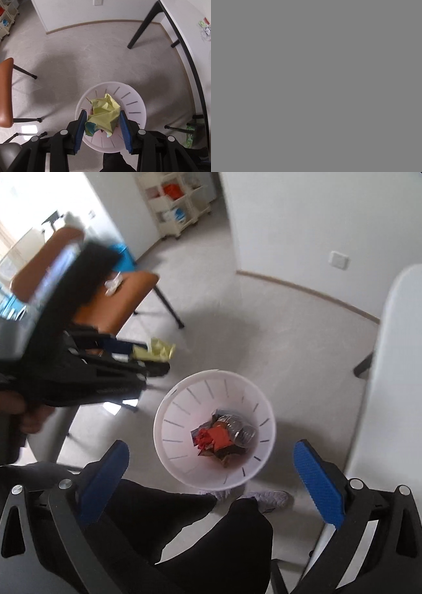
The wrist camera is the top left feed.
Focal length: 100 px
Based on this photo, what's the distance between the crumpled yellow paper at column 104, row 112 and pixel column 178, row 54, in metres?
About 1.557 metres
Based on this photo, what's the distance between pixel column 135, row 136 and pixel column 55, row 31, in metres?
About 1.302 metres
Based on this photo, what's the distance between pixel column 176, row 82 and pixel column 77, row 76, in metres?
About 1.131 metres
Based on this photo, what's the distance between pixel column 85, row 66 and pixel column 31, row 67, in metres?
About 0.612 metres
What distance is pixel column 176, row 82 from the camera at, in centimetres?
About 100.2 centimetres
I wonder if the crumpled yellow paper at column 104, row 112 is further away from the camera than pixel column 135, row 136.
Yep
